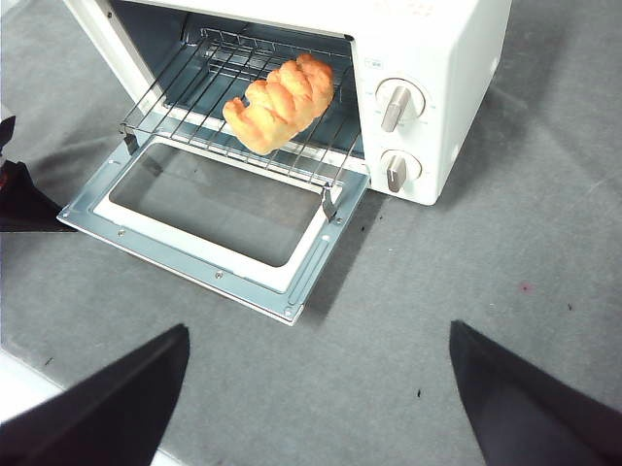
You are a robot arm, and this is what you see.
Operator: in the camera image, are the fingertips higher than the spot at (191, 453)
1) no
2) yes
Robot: 2
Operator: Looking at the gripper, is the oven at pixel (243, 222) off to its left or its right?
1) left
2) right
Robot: 1
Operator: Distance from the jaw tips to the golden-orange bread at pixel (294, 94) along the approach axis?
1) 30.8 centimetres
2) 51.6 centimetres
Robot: 1
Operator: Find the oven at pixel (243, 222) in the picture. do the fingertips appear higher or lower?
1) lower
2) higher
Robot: 1
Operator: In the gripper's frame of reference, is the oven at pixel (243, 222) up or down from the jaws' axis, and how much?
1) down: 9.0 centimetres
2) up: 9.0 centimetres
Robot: 1
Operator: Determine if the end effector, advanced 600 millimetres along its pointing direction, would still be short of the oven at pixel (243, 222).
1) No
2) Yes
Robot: 1
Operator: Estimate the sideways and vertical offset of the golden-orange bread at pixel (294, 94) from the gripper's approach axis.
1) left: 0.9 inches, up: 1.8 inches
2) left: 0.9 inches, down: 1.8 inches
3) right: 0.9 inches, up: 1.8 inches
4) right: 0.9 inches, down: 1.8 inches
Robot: 1
